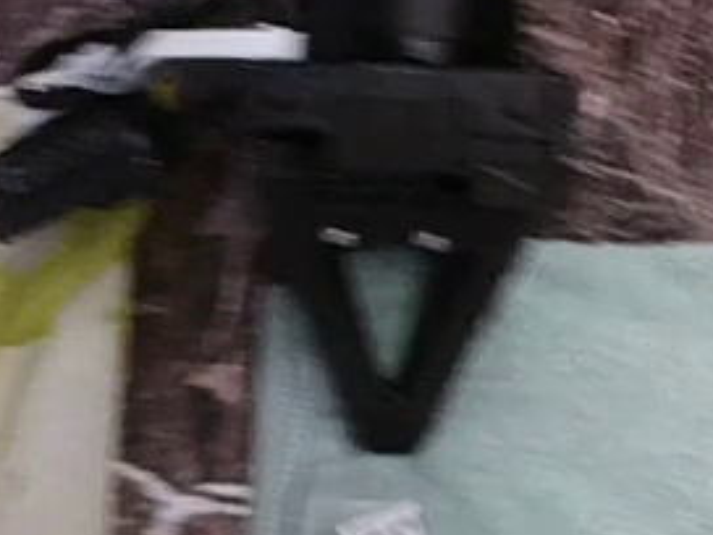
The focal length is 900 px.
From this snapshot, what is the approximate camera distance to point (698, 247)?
24.0 centimetres

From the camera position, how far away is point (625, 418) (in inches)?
9.04

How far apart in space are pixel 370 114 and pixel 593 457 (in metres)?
0.118

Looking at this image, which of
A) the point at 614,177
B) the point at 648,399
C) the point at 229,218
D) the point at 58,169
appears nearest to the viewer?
the point at 58,169

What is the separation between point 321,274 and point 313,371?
65mm

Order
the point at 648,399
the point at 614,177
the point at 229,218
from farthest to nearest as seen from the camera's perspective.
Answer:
the point at 229,218 → the point at 614,177 → the point at 648,399

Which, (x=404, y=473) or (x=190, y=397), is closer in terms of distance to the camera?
(x=404, y=473)

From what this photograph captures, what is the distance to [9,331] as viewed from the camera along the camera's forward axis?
0.262 m

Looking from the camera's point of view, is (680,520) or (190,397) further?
(190,397)

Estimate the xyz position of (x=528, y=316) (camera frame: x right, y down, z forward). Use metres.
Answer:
(0.047, 0.013, 0.246)

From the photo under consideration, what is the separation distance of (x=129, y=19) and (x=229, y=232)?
0.104 metres

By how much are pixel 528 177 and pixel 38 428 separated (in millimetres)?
167

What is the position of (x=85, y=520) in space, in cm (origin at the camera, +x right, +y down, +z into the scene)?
(-7.9, 7.3, 24.7)

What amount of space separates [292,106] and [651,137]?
0.135 meters

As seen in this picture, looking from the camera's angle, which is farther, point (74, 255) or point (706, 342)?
point (74, 255)

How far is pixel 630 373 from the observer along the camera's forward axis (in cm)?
23.3

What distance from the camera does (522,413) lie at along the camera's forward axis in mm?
238

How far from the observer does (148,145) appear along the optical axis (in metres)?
0.197

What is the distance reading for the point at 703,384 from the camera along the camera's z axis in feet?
0.746

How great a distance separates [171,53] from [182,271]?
9.3 cm

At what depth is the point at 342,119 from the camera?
0.534 ft

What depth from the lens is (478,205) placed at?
0.190 meters

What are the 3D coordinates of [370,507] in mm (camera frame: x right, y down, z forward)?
(4, 66, 242)
